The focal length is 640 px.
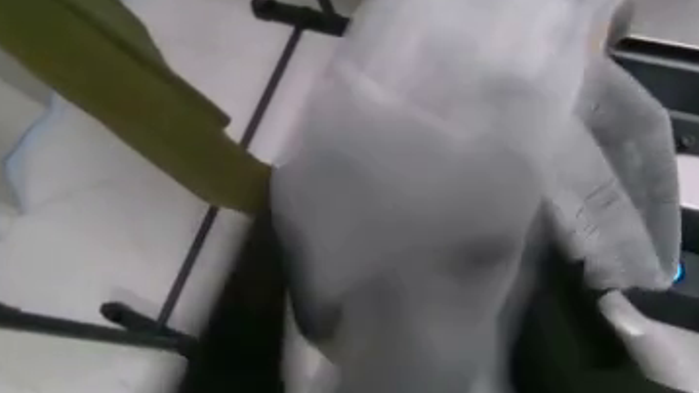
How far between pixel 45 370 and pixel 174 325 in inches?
11.59

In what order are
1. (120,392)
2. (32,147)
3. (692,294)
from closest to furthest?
1. (692,294)
2. (120,392)
3. (32,147)

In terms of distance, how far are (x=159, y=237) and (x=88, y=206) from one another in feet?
0.638

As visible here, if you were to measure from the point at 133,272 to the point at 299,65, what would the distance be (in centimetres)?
55.3

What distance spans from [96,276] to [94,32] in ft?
2.915

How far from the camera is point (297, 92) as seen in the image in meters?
1.321

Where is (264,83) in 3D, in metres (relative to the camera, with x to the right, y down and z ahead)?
(-0.183, -0.244, 1.359)

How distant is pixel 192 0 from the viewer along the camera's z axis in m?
1.486

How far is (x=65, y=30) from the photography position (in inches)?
19.45

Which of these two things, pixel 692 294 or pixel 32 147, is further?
pixel 32 147

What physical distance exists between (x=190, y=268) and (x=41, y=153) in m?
0.491

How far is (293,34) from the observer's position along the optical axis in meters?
1.386

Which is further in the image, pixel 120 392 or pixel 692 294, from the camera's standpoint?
pixel 120 392

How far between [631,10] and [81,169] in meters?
1.251

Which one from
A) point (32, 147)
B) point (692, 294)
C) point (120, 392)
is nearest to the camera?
point (692, 294)

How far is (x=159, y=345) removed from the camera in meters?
1.084

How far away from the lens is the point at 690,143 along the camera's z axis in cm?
40.4

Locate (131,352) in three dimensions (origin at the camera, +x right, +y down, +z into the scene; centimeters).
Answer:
(-42.5, 30.5, 122.7)

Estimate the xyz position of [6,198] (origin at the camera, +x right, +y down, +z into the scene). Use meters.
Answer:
(-0.757, 0.004, 1.372)

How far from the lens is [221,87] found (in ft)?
4.514

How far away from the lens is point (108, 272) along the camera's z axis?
129.5 cm

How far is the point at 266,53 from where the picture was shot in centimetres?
138.3
